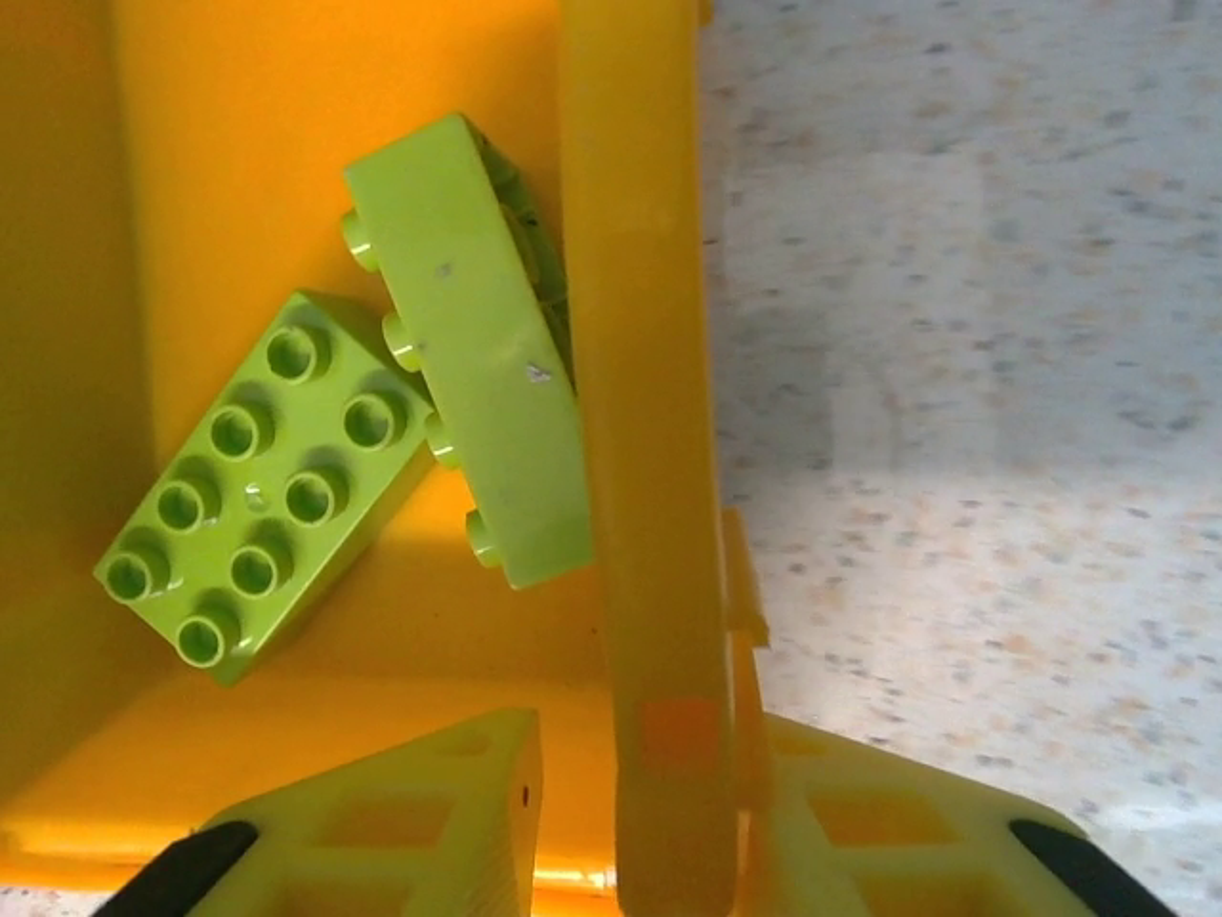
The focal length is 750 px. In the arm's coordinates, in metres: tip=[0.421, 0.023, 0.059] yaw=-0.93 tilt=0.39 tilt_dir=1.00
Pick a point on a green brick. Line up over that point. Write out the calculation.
Green brick: at (443, 220)
Where the gripper would land: (625, 743)
Error right in the picture ≈ -0.025 m
Error up in the picture ≈ 0.067 m
Picture right, in the arm's axes = (cos(yaw), sin(yaw)) = (cos(-0.93), sin(-0.93)) = (0.598, -0.802)
Picture up, in the arm's axes = (-sin(yaw), cos(yaw)) = (0.802, 0.598)
Move = error right · picture right + error up · picture up = -0.025 · (0.598, -0.802) + 0.067 · (0.802, 0.598) = (0.039, 0.060) m
New position = tip + move = (0.421, 0.023) + (0.039, 0.060) = (0.460, 0.083) m
Distance to move = √(0.039² + 0.060²) = 0.072 m
Lined up before the move (within 0.02 m)? 0.072 ≥ 0.02, so no
